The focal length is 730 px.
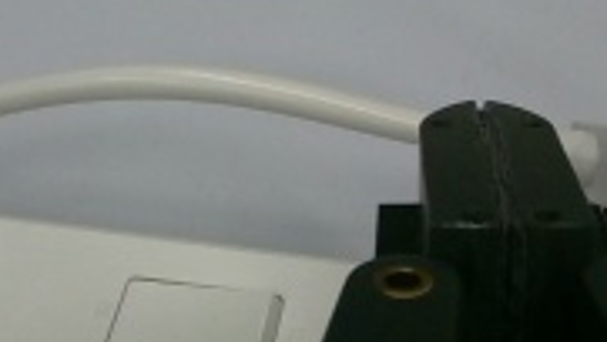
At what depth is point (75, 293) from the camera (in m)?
0.144

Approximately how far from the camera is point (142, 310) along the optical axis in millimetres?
140

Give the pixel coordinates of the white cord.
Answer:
(62,92)

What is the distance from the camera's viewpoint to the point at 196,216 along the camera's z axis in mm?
177

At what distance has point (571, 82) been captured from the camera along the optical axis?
7.23 inches

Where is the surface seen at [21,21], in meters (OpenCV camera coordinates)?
(-0.078, -0.043, 0.217)

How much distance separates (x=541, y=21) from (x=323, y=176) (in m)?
0.077

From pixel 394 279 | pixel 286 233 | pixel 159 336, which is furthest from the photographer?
pixel 286 233

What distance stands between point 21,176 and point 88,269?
0.178ft

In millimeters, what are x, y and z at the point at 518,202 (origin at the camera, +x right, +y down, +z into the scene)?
(25, 4, 81)

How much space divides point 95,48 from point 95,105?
0.020 meters

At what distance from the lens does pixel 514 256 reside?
77 millimetres

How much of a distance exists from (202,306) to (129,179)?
57mm

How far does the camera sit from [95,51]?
0.208m

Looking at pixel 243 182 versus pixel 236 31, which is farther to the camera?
pixel 236 31

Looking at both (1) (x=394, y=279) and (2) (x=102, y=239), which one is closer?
(1) (x=394, y=279)

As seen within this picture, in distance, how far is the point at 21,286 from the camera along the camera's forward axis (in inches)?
5.76

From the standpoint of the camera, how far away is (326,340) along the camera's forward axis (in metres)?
0.067
